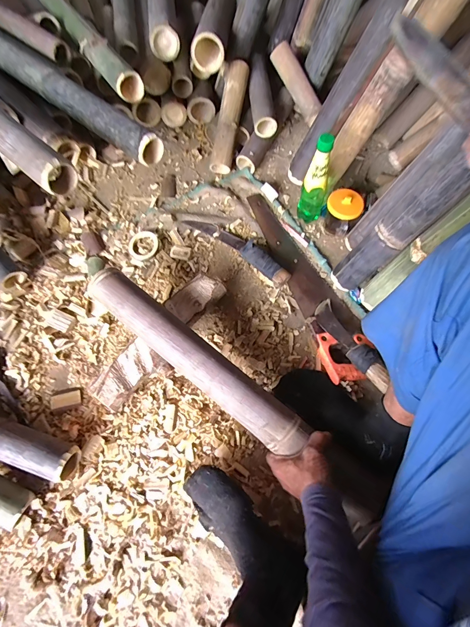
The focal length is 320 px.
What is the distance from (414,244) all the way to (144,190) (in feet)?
2.102

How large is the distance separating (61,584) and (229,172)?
908 mm

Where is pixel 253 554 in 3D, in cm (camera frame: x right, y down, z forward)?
(2.8, 35.0, 46.7)

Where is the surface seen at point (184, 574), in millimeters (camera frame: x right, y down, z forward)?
(-83, 429, 529)

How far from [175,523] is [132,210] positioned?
689mm

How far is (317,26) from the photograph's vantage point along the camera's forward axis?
2.665 ft

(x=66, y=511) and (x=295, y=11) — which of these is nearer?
(x=66, y=511)

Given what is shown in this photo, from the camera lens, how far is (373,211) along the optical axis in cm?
65.4

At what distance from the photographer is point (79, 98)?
64.5cm

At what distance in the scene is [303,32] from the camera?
84.0cm

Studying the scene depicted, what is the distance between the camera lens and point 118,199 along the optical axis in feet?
2.698

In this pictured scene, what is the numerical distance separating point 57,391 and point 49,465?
0.147m

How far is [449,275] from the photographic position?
0.286 m

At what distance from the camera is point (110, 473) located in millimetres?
581

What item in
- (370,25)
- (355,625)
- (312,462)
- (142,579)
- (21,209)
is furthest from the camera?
(21,209)

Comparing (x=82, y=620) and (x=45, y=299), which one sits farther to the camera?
(x=45, y=299)

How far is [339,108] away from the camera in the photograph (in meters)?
0.654

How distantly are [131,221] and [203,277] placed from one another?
0.884ft

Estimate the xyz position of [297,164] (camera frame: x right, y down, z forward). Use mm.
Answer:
(152, -363, 782)

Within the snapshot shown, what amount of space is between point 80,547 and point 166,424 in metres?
0.233

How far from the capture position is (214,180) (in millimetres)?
842

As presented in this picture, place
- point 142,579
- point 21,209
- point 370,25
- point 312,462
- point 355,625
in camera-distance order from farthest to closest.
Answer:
point 21,209 > point 370,25 > point 142,579 > point 312,462 > point 355,625

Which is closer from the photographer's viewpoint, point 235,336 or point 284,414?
point 284,414
